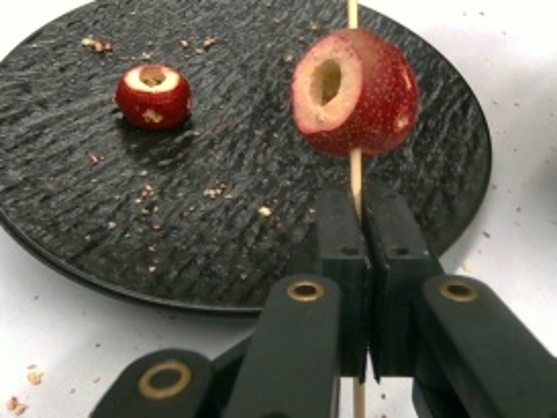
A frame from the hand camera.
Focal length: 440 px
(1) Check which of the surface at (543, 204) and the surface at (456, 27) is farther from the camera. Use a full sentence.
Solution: Of the surface at (543, 204) and the surface at (456, 27), the one sitting further away is the surface at (456, 27).
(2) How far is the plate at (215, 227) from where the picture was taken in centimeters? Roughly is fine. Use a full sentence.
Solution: In this image, the depth of the plate at (215, 227) is roughly 16 centimeters.
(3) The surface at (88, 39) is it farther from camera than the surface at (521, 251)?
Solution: yes
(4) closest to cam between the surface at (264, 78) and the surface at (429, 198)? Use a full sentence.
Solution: Of the surface at (264, 78) and the surface at (429, 198), the camera is closer to the surface at (429, 198).
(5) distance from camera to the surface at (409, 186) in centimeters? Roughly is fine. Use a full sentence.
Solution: From where the picture was taken, the surface at (409, 186) is about 17 centimeters away.
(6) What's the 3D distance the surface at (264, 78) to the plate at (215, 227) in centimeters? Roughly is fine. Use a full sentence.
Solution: From the surface at (264, 78) to the plate at (215, 227) it is 10 centimeters.
